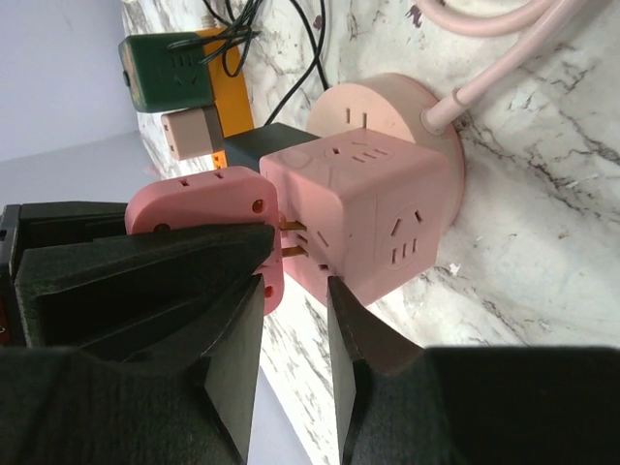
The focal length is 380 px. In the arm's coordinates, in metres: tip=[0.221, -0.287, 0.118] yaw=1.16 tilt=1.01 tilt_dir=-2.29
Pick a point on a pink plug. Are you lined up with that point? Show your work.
Pink plug: pixel (229, 196)
Where the gripper would land if lowered vertically: (452, 215)
Gap right in the picture ~ -0.021 m
Gap up in the picture ~ 0.034 m
Picture right, in the arm's axes = (cos(yaw), sin(yaw)) = (cos(1.16), sin(1.16)) = (0.399, 0.917)
Picture up, in the arm's axes = (-sin(yaw), cos(yaw)) = (-0.917, 0.399)
Move = gap right * picture right + gap up * picture up = -0.021 * (0.399, 0.917) + 0.034 * (-0.917, 0.399) = (-0.040, -0.006) m
Goal = tip + move = (0.221, -0.287) + (-0.040, -0.006) = (0.181, -0.293) m
Distance to move = sqrt((-0.040)**2 + (-0.006)**2) = 0.040 m
Lined up (within 0.02 m)? 0.040 >= 0.02, so no
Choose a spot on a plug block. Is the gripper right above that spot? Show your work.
Plug block: pixel (364, 189)
Where the gripper would land if lowered vertically: (452, 215)
Gap right in the picture ~ 0.004 m
Gap up in the picture ~ 0.036 m
Picture right, in the arm's axes = (cos(yaw), sin(yaw)) = (cos(1.16), sin(1.16)) = (0.399, 0.917)
Picture up, in the arm's axes = (-sin(yaw), cos(yaw)) = (-0.917, 0.399)
Move = gap right * picture right + gap up * picture up = 0.004 * (0.399, 0.917) + 0.036 * (-0.917, 0.399) = (-0.031, 0.018) m
Goal = tip + move = (0.221, -0.287) + (-0.031, 0.018) = (0.190, -0.269) m
Distance to move = sqrt((-0.031)**2 + 0.018**2) = 0.036 m
Lined up (within 0.02 m)? 0.036 >= 0.02, so no
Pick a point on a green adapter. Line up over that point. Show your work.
Green adapter: pixel (167, 79)
Where the gripper would land if lowered vertically: (452, 215)
Gap right in the picture ~ -0.230 m
Gap up in the picture ~ 0.031 m
Picture right, in the arm's axes = (cos(yaw), sin(yaw)) = (cos(1.16), sin(1.16)) = (0.399, 0.917)
Picture up, in the arm's axes = (-sin(yaw), cos(yaw)) = (-0.917, 0.399)
Move = gap right * picture right + gap up * picture up = -0.230 * (0.399, 0.917) + 0.031 * (-0.917, 0.399) = (-0.120, -0.199) m
Goal = tip + move = (0.221, -0.287) + (-0.120, -0.199) = (0.101, -0.486) m
Distance to move = sqrt((-0.120)**2 + (-0.199)**2) = 0.232 m
Lined up before moving (within 0.02 m)? 0.232 >= 0.02, so no
